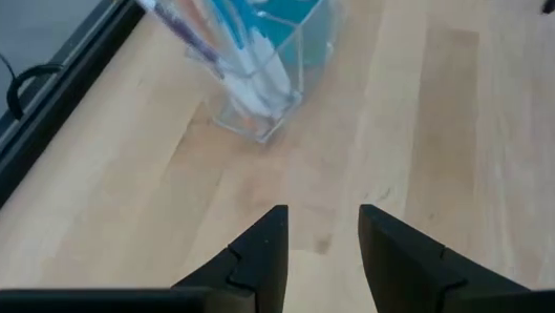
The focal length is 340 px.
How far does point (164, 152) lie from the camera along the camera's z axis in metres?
0.287

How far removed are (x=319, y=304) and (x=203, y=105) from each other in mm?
192

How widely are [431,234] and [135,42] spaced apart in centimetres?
33.3

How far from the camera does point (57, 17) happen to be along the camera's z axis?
1.800 metres

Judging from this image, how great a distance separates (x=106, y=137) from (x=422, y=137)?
26.9 cm

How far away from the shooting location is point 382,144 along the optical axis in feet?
0.895

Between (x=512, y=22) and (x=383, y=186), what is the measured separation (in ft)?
0.760

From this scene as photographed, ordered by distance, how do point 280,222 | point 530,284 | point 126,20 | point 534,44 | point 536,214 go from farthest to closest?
point 126,20, point 534,44, point 536,214, point 530,284, point 280,222

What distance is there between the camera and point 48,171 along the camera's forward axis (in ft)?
0.943

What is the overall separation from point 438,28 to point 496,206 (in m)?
0.188

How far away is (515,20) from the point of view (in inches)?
12.90

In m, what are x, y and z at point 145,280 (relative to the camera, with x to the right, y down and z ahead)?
(-0.091, 0.086, 0.236)

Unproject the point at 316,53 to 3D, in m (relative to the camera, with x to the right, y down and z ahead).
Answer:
(0.034, -0.089, 0.291)

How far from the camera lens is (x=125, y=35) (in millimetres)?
359

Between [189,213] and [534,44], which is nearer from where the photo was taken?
[189,213]

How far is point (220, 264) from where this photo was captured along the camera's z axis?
0.221 feet

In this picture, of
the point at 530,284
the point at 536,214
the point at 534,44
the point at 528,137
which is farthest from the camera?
the point at 534,44

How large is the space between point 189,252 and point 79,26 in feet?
6.278

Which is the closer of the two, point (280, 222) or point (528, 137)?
point (280, 222)

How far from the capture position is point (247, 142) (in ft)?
0.935

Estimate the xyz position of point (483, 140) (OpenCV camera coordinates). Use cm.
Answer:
(16.6, -1.3, 26.6)

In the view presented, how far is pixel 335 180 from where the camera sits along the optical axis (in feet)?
0.856
